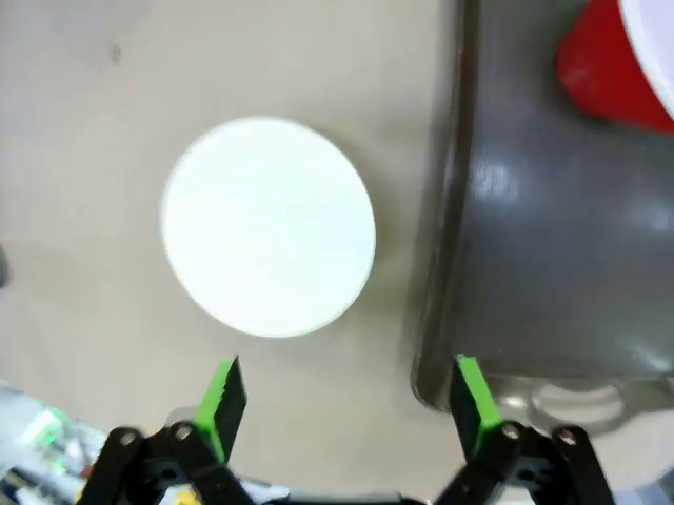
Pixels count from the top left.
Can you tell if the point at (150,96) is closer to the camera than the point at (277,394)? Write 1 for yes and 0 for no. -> 1
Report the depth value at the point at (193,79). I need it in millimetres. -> about 219 mm
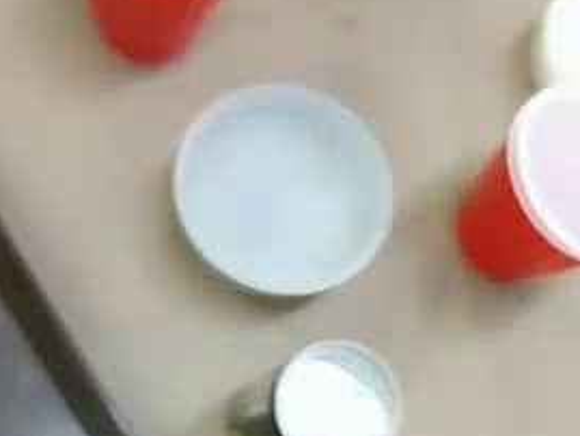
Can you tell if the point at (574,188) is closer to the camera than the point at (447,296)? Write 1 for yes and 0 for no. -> 1
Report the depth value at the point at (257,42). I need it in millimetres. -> about 475 mm
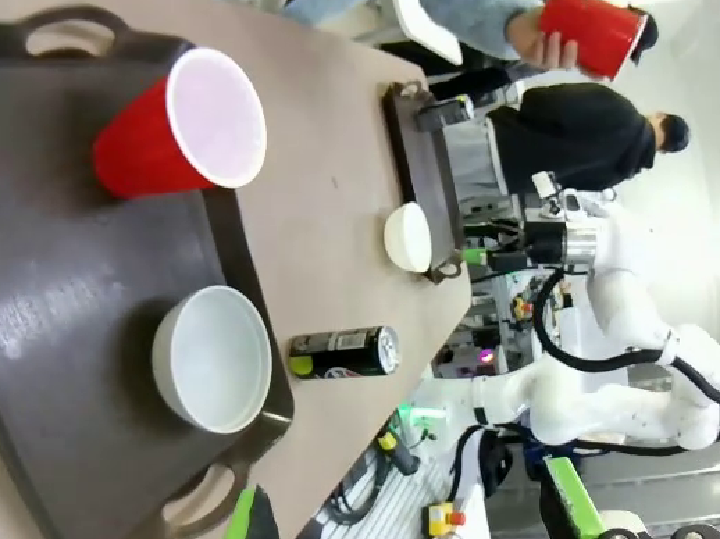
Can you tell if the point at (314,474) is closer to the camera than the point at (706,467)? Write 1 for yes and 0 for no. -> 1
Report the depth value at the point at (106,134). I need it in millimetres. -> about 338 mm
